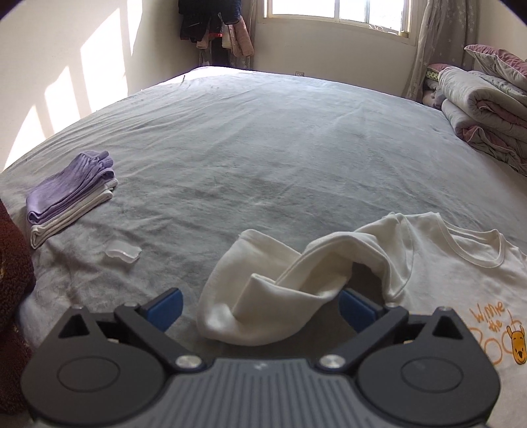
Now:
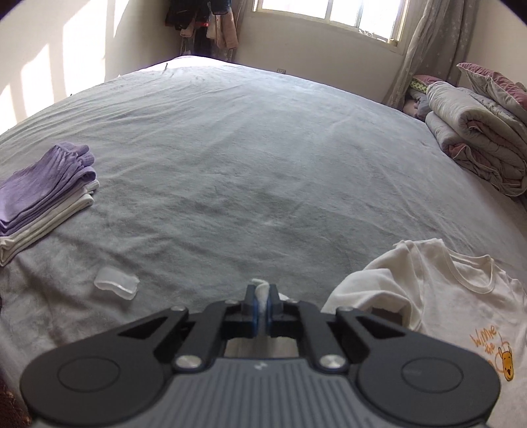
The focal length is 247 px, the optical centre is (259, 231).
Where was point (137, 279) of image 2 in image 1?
[140, 249]
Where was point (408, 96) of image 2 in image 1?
[425, 87]
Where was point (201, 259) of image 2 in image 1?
[194, 232]
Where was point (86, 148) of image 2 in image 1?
[106, 153]
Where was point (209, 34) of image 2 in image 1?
[224, 43]
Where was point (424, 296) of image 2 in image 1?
[412, 265]
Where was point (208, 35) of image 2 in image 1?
[224, 45]
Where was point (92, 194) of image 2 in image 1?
[112, 190]
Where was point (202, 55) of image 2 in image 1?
[219, 65]
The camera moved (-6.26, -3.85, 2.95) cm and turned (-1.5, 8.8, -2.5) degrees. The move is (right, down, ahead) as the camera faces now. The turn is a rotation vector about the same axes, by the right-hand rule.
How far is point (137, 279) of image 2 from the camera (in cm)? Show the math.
Same point in image 1: (140, 249)
Lens distortion: too large to triangulate
Depth by eye ≈ 21.1 cm
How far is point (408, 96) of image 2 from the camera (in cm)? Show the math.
Same point in image 1: (425, 87)
Lens distortion: too large to triangulate
Depth by eye ≈ 165.8 cm
